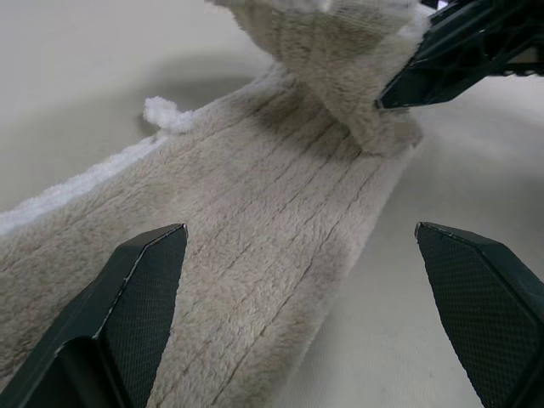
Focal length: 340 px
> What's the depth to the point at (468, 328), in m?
Approximately 0.075 meters
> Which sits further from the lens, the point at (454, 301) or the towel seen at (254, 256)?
The towel seen at (254, 256)
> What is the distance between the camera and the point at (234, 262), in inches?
Approximately 4.5 inches
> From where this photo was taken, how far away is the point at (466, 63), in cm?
Approximately 12.6 centimeters
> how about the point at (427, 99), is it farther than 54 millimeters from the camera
Yes
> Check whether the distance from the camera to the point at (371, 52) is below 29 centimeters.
Yes
